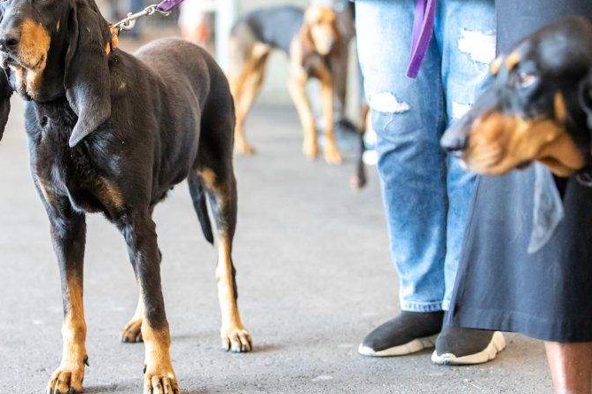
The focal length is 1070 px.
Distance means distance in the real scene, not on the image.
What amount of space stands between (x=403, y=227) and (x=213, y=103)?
2.43ft

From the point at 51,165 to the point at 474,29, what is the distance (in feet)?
4.06

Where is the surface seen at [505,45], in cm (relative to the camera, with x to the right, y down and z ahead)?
(45, -33, 231)

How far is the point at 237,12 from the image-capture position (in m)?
10.1

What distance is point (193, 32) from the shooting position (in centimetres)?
1195

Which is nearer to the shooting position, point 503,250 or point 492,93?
point 492,93

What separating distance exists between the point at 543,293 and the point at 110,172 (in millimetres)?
1161

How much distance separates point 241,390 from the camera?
2953mm

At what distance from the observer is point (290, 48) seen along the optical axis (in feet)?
25.0

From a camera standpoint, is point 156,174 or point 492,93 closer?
point 492,93

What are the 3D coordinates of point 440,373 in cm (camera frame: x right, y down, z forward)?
(41, 50, 308)

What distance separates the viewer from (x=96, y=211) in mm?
2886

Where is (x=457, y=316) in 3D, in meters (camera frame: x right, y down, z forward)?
(0.37, 0.27, 2.46)

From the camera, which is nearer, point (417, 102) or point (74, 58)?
point (74, 58)

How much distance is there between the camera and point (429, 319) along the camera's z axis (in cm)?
329

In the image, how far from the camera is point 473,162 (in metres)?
1.75

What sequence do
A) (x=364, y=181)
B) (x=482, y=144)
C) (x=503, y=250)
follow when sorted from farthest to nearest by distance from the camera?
(x=364, y=181) > (x=503, y=250) > (x=482, y=144)

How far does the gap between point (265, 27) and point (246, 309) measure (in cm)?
442

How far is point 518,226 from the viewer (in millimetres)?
2319

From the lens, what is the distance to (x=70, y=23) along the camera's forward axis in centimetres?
268

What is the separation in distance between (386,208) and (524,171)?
107cm

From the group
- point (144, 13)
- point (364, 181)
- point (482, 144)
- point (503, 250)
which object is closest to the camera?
point (482, 144)

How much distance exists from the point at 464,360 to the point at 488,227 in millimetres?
819
